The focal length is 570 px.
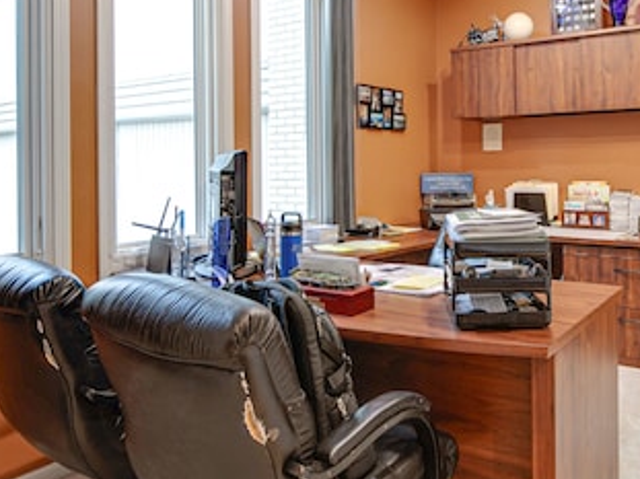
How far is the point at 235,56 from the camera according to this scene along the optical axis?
3.18 m

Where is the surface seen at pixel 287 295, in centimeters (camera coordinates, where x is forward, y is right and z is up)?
(137, -6, -12)

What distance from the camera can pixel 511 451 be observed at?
1.66 meters

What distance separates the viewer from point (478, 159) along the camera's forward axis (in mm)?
4564

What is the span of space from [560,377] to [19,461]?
84.1 inches

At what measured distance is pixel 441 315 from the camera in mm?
1770

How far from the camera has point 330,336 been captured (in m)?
1.41

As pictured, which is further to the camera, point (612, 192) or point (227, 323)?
point (612, 192)

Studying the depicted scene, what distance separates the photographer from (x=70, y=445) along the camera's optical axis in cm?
190

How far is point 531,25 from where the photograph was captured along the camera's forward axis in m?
3.95

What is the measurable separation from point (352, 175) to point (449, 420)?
2.27m

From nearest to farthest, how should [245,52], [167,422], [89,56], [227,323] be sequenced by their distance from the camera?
1. [227,323]
2. [167,422]
3. [89,56]
4. [245,52]

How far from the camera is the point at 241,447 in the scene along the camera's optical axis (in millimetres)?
1293

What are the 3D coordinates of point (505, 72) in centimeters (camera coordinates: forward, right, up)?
(402, 139, 125)

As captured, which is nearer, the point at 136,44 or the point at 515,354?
the point at 515,354

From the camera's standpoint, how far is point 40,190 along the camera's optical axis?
2.56m

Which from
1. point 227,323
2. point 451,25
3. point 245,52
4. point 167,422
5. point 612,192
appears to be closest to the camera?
point 227,323

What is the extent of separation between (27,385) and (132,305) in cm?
76

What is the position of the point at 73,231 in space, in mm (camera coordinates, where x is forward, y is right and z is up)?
(2664, -1017, 58)

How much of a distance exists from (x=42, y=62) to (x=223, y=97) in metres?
0.89

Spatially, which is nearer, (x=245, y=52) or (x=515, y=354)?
(x=515, y=354)

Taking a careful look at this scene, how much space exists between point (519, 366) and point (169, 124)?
2.25 m

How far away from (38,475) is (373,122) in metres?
2.73
